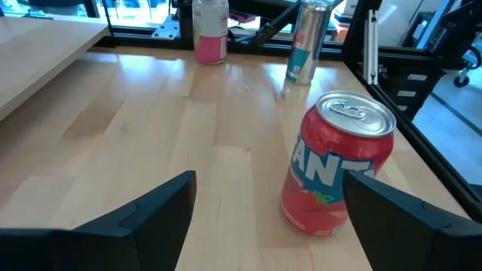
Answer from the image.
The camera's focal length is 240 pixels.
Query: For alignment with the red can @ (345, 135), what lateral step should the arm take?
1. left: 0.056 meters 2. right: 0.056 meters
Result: 2.
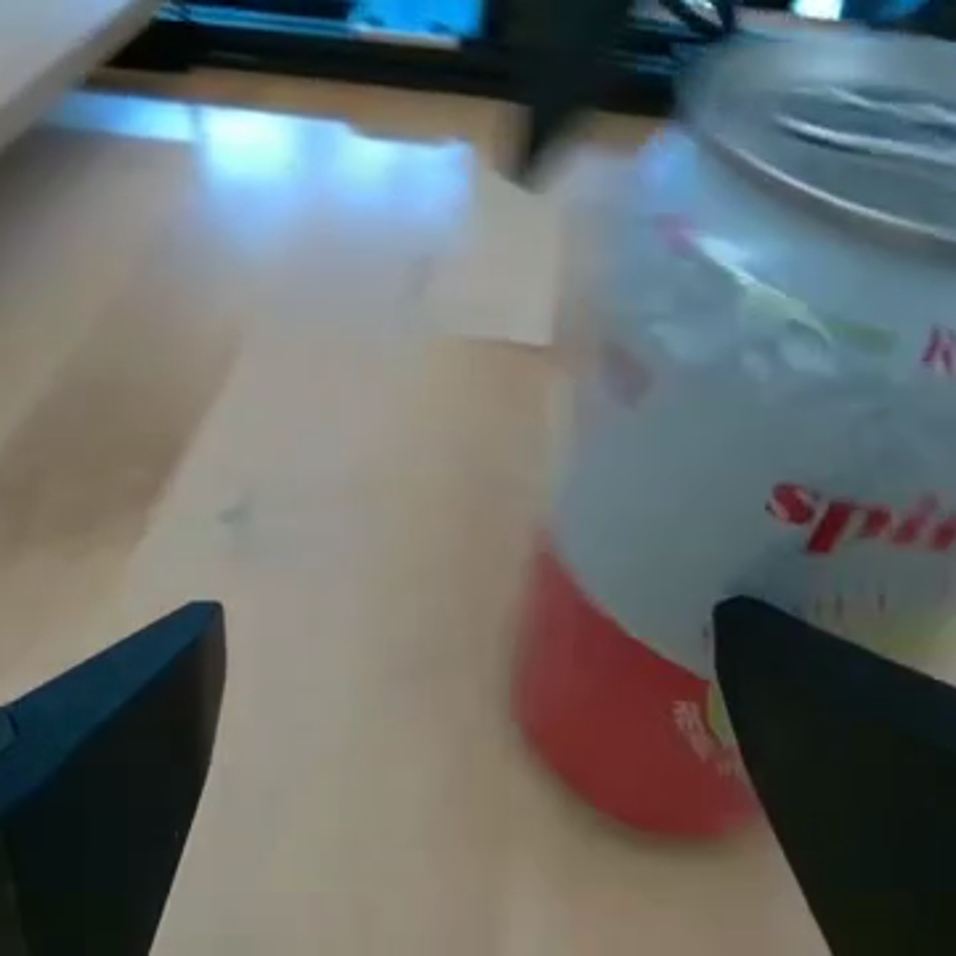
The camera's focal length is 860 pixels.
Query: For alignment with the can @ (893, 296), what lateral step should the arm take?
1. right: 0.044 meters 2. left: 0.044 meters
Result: 1.
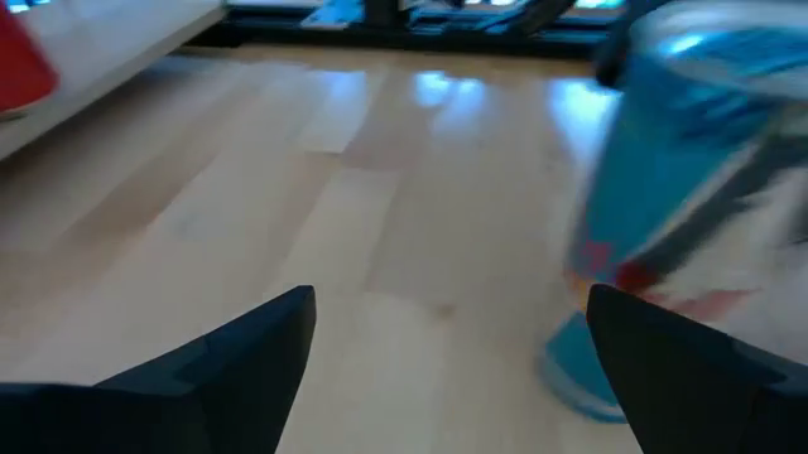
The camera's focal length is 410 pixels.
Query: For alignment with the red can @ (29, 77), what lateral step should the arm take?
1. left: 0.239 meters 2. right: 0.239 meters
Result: 1.
